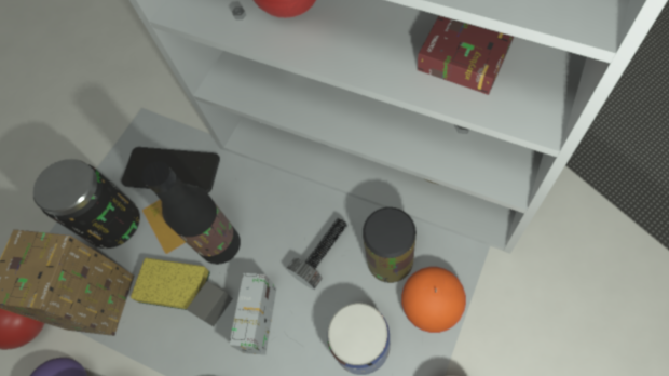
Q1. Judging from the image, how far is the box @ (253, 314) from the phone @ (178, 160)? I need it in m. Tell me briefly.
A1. 0.304 meters or so.

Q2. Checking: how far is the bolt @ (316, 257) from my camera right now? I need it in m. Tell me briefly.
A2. Looks like 0.733 meters.

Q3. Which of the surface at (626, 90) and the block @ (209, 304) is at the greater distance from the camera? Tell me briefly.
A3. The surface at (626, 90) is the more distant one.

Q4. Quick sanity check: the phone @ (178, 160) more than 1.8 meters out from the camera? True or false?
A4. false

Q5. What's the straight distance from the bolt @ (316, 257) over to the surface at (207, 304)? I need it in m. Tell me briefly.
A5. Straight line: 0.152 meters.

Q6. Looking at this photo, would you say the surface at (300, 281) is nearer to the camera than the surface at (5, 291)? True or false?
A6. false

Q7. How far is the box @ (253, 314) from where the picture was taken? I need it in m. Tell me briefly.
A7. About 0.668 meters from the camera.

